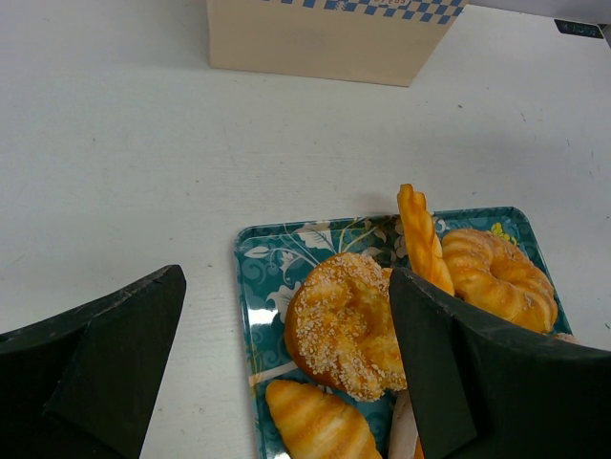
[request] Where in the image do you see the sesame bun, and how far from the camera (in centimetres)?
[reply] (353, 325), 31.8 cm
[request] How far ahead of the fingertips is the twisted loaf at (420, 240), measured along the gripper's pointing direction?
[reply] 13.7 cm in the pointing direction.
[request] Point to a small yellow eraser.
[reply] I don't see the small yellow eraser anywhere in the frame.
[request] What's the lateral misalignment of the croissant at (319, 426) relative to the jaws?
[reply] Estimate: 2.3 cm to the right.
